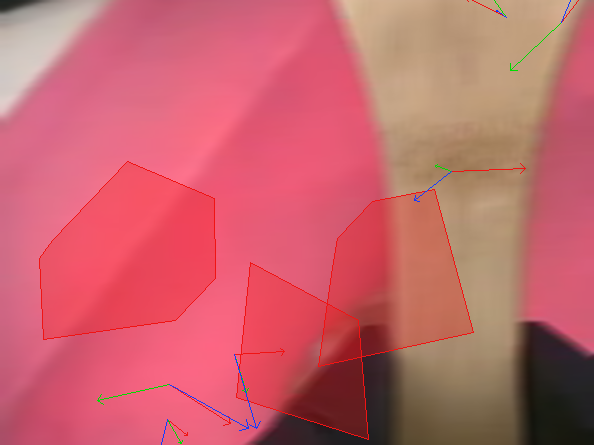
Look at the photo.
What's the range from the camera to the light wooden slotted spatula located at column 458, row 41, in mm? approx. 103 mm
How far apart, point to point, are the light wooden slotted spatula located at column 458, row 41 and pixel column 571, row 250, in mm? approx. 119 mm
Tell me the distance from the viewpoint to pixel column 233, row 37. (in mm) approx. 224 mm
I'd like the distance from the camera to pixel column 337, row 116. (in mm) approx. 228 mm
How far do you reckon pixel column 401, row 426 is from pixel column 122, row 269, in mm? approx. 162 mm
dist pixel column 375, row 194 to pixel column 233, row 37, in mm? approx. 67 mm
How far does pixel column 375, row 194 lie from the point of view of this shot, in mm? approx. 218 mm
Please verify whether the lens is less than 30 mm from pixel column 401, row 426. nope
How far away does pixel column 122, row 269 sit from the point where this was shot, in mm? approx. 220 mm
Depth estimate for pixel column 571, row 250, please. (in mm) approx. 200 mm
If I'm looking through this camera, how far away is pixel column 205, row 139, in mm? approx. 226 mm
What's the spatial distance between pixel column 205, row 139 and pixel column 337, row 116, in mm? approx. 43 mm
